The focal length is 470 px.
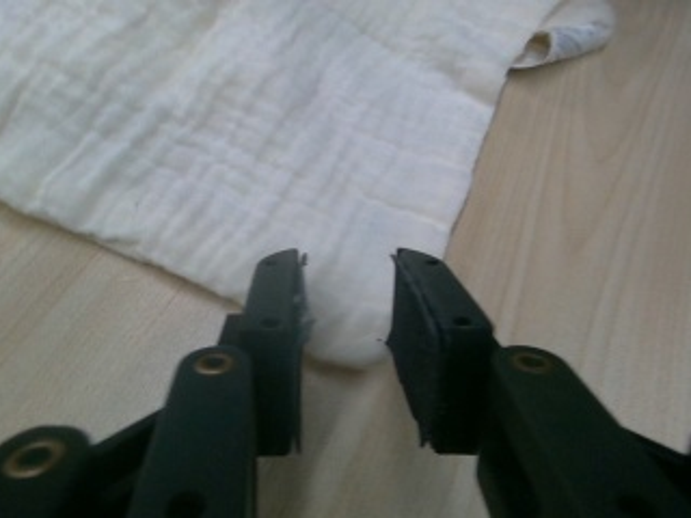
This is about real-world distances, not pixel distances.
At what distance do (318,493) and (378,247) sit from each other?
68 mm

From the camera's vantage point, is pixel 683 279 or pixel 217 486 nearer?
pixel 217 486

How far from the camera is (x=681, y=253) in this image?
0.159m

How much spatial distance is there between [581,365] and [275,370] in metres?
0.097

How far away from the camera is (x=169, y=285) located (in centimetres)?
12.2

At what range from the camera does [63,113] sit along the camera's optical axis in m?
0.141

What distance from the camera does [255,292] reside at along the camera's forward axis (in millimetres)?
86

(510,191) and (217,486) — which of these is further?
(510,191)

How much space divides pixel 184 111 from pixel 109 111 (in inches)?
0.94

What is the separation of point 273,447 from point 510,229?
0.106 m

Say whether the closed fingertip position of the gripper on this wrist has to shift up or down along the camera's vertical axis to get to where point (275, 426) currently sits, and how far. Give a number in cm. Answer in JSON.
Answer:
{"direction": "down", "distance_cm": 1.9}

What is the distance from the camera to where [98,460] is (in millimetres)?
57

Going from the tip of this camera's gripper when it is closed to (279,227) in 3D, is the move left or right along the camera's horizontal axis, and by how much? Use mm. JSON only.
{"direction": "left", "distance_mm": 18}

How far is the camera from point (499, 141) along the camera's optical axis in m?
0.169

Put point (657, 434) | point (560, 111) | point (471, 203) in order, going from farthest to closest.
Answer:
point (560, 111) → point (471, 203) → point (657, 434)

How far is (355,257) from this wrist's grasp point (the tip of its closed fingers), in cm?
2.4

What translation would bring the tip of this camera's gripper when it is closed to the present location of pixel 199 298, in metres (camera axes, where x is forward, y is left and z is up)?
(0.008, 0.038, -0.003)

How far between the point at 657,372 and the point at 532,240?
0.049 metres

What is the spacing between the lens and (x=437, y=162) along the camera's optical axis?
15.9 cm

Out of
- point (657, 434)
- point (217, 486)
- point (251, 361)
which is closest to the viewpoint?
point (217, 486)

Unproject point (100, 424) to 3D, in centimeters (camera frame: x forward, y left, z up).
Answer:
(10.3, 5.7, -3.8)

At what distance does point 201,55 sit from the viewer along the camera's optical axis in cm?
16.4

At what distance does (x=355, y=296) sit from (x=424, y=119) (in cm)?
7.4

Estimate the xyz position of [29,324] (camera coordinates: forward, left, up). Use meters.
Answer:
(0.110, 0.079, -0.017)

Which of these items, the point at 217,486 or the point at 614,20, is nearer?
the point at 217,486

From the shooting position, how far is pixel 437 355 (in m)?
0.075

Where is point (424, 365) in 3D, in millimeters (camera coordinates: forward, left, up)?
(81, -13, -18)
